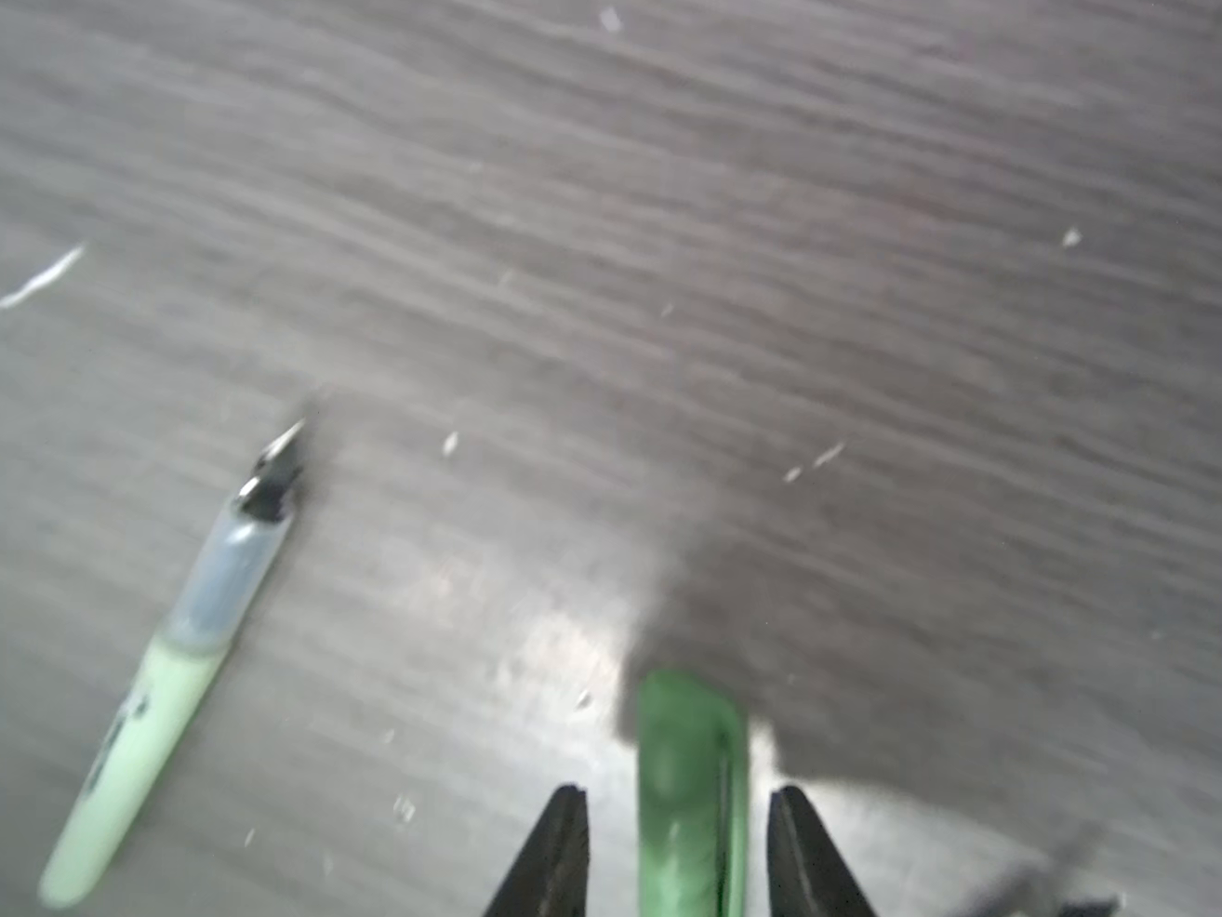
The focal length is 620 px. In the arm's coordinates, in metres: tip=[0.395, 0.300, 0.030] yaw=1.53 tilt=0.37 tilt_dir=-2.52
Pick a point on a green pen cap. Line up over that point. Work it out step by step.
Green pen cap: at (684, 842)
Where the gripper would land: (676, 809)
Error right in the picture ≈ 0.001 m
Error up in the picture ≈ -0.006 m
Picture right, in the arm's axes = (cos(yaw), sin(yaw)) = (cos(1.53), sin(1.53)) = (0.041, 0.999)
Picture up, in the arm's axes = (-sin(yaw), cos(yaw)) = (-0.999, 0.041)
Move = error right × picture right + error up × picture up = 0.001 × (0.041, 0.999) + (-0.006) × (-0.999, 0.041) = (0.006, 0.001) m
Goal = tip + move = (0.395, 0.300) + (0.006, 0.001) = (0.401, 0.301) m
Distance to move = √(0.006² + 0.001²) = 0.006 m
Lined up before the move (within 0.02 m)? 0.006 < 0.02, so yes
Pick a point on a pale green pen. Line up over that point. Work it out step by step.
Pale green pen: at (156, 697)
Where the gripper would land: (676, 809)
Error right in the picture ≈ -0.097 m
Error up in the picture ≈ 0.006 m
Picture right, in the arm's axes = (cos(yaw), sin(yaw)) = (cos(1.53), sin(1.53)) = (0.041, 0.999)
Picture up, in the arm's axes = (-sin(yaw), cos(yaw)) = (-0.999, 0.041)
Move = error right × picture right + error up × picture up = -0.097 × (0.041, 0.999) + 0.006 × (-0.999, 0.041) = (-0.010, -0.097) m
Goal = tip + move = (0.395, 0.300) + (-0.010, -0.097) = (0.385, 0.203) m
Distance to move = √((-0.010)² + (-0.097)²) = 0.098 m
Lined up before the move (within 0.02 m)? 0.098 ≥ 0.02, so no
